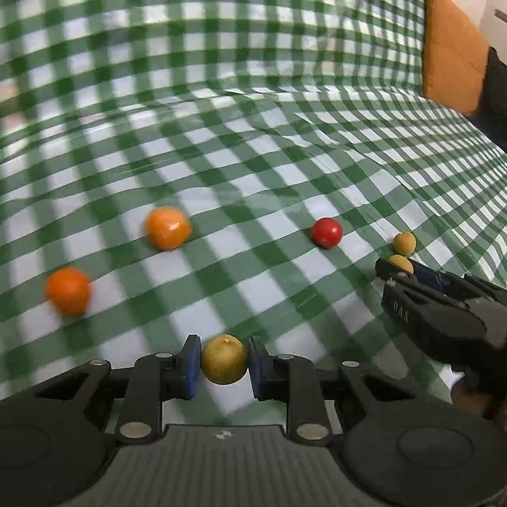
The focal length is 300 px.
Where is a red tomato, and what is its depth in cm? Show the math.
Location: (327, 233)
Opposite edges: (314, 222), (339, 243)
Apparent size = √((339 - 314)² + (243 - 222)²) = 33 px
Physical size ≈ 3.1 cm
Depth = focal length · physical size / apparent size = 300 · 3.1 / 33 = 28.2 cm
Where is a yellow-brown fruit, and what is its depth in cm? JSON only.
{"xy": [224, 359], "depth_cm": 12.5}
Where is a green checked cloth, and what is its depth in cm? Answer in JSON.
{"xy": [275, 170], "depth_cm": 33.4}
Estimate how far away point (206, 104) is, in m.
0.39
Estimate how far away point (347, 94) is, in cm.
48.5
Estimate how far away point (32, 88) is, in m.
0.30
